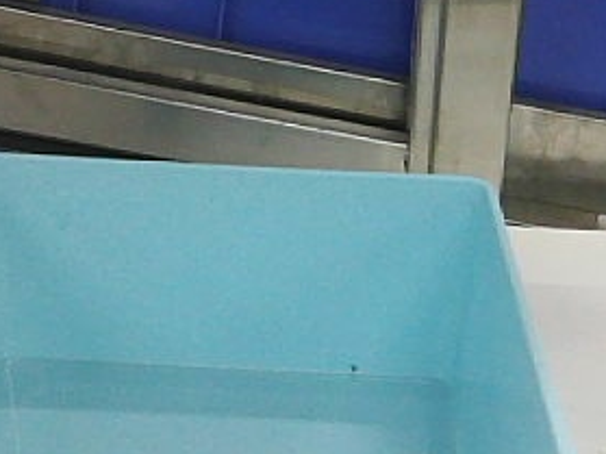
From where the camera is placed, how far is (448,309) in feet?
1.586

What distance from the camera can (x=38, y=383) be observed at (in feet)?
1.611

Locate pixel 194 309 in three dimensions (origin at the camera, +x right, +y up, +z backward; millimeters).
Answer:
(-50, -38, -490)

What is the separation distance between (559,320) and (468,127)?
0.143m

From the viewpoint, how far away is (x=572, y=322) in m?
0.584

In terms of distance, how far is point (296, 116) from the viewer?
0.716m

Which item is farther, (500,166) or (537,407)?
(500,166)

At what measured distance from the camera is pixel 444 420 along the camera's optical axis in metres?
0.469

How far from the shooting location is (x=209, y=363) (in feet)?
1.649

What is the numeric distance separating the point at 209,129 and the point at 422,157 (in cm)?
14.0

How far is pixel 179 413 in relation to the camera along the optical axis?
0.472 metres

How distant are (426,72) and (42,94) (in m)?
0.247

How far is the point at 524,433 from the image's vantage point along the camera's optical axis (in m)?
0.335

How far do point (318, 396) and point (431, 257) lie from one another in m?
0.082

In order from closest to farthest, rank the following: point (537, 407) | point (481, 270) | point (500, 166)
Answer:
point (537, 407), point (481, 270), point (500, 166)

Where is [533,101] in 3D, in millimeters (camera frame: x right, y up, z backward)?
(153, 83, -714)

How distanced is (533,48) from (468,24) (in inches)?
3.40

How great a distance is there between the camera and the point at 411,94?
0.678m

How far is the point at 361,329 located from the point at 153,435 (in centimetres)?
10.5

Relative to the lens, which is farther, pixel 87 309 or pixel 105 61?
pixel 105 61

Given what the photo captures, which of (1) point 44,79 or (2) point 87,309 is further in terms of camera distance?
(1) point 44,79

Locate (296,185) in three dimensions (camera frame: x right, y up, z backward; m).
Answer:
(-0.003, 0.018, -0.463)

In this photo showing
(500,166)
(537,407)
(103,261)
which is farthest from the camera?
(500,166)
